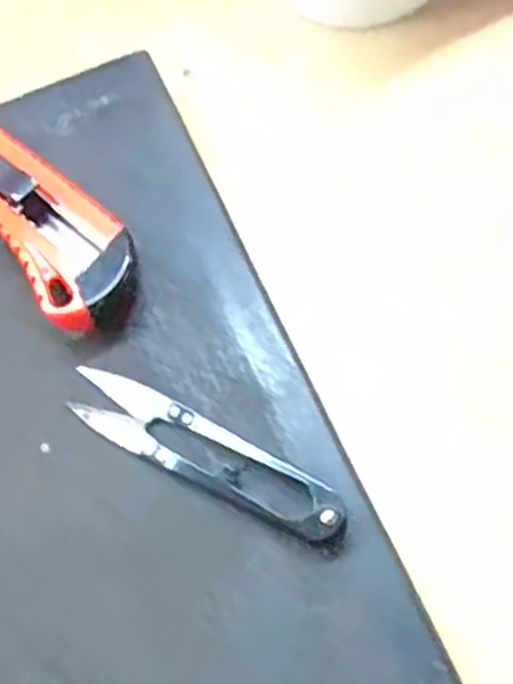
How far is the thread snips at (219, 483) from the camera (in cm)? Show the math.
Opposite edges: (72, 402), (339, 537)
Physical size ~ 9.4 cm
Apparent size = sqrt((339 - 72)**2 + (537 - 402)**2) = 299 px
Focal length ~ 880 px
Depth = focal length * physical size / apparent size = 880 * 9.4 / 299 = 27.7 cm
